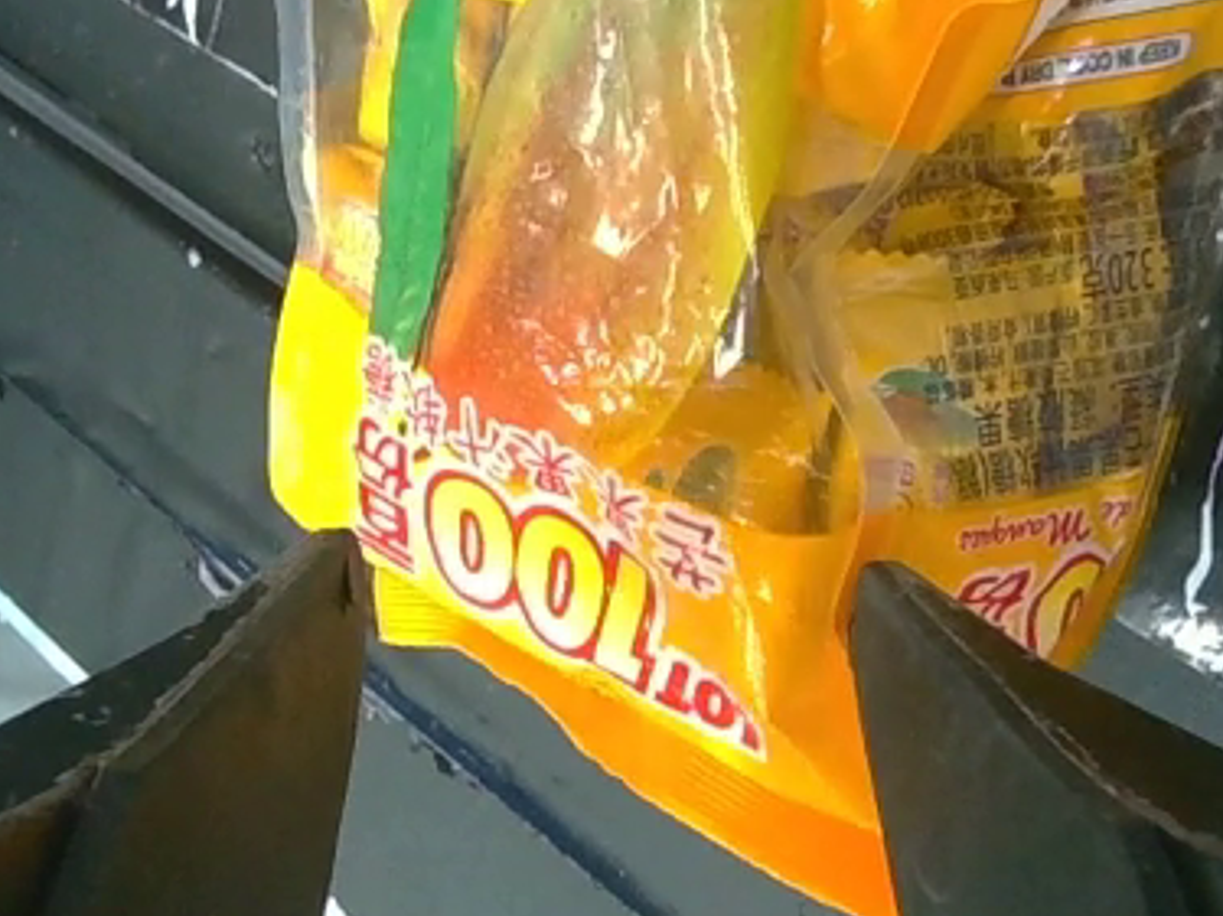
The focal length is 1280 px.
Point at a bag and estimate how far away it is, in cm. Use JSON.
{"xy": [787, 4], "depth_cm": 13.1}
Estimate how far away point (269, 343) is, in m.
0.283
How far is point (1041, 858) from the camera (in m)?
0.081
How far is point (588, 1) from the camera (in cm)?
14.3
